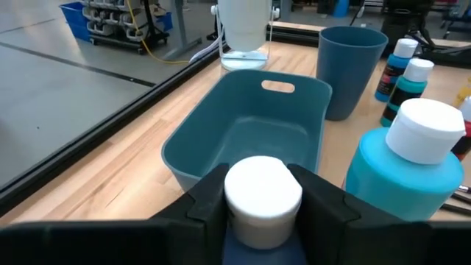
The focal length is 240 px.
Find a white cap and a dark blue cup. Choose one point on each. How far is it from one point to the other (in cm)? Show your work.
White cap: pixel (419, 67), depth ≈ 29.3 cm
Dark blue cup: pixel (342, 73), depth ≈ 30.9 cm
Gap across the image ≈ 9.0 cm
Depth gap = 30.9 − 29.3 = 1.6 cm
Total distance = √(gap across the image² + depth gap²) = √(9.0² + 1.6²) = 9.1 cm
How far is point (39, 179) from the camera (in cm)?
28.1
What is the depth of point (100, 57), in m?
2.714
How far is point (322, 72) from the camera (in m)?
0.329
